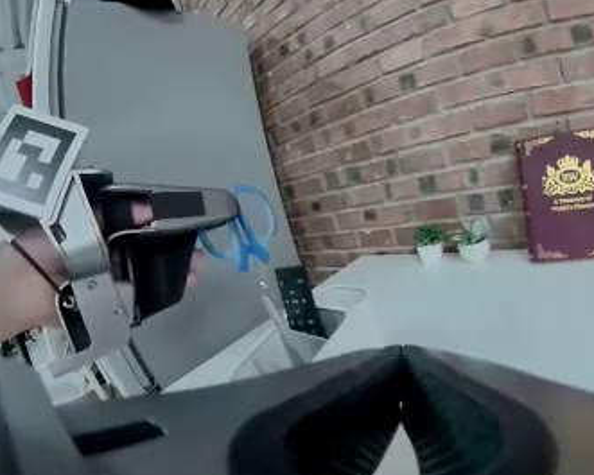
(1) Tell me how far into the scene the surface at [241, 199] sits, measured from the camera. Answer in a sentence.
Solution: I'd say 74.1 centimeters.
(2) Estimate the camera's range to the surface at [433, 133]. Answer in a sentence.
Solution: It's roughly 49.5 centimeters from the lens.
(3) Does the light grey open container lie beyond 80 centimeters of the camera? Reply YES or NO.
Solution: NO.
